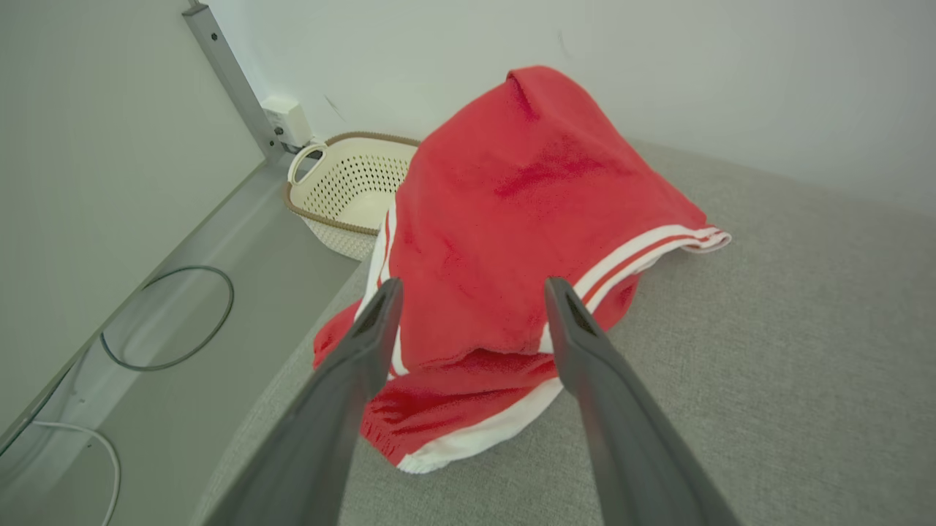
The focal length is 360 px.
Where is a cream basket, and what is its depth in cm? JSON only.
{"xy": [339, 198], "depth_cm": 74.0}
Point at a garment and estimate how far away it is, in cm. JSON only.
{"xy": [534, 201], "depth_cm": 17.4}
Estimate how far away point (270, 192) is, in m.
0.811
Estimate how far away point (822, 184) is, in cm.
40.4
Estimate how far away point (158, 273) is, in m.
0.683
